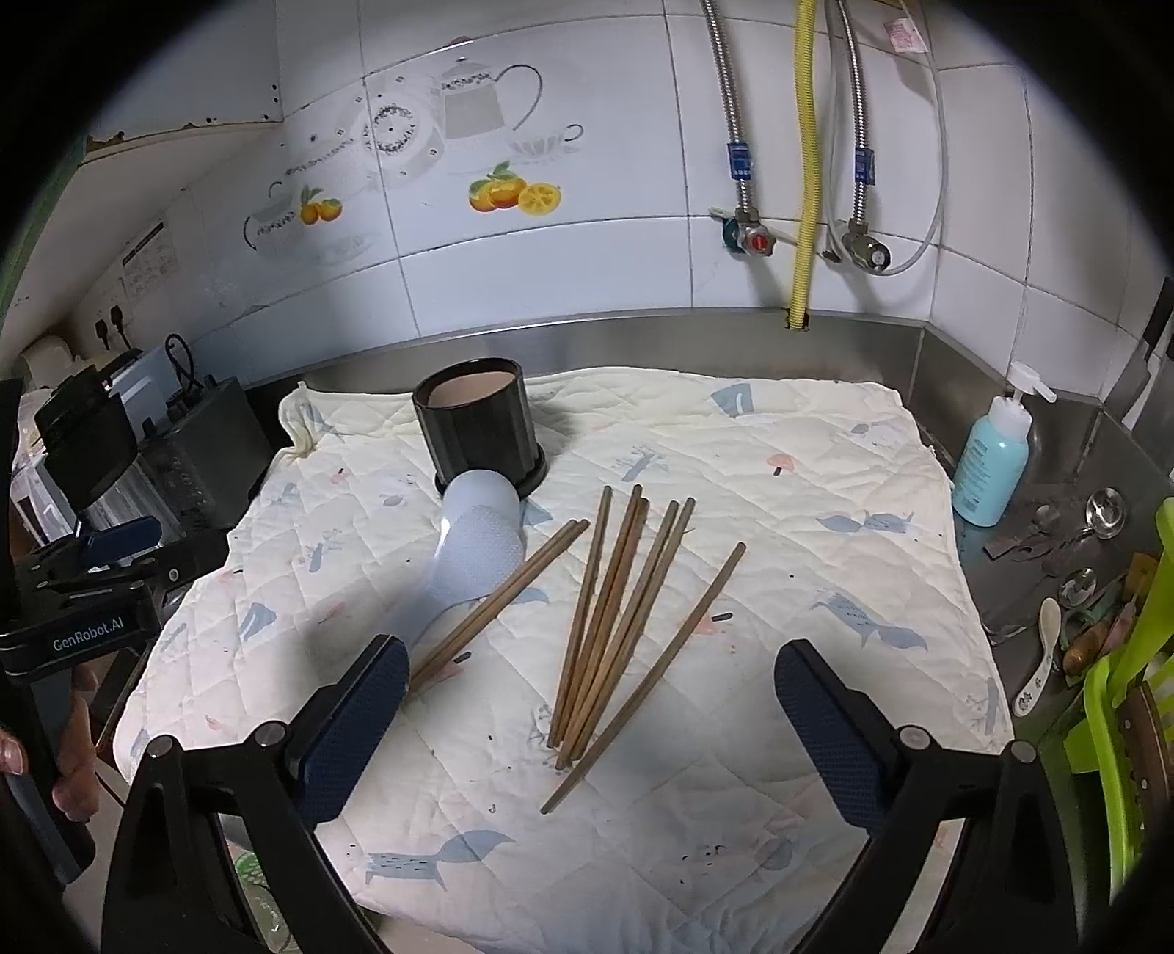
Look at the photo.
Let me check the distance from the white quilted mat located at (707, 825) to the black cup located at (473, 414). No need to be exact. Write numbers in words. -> Thirty-three centimetres
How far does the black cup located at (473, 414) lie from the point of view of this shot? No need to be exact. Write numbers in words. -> Thirty-five centimetres
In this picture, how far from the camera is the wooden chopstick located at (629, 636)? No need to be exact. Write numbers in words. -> Twenty-nine centimetres
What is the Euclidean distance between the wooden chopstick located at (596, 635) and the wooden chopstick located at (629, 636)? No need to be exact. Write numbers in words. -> Two centimetres
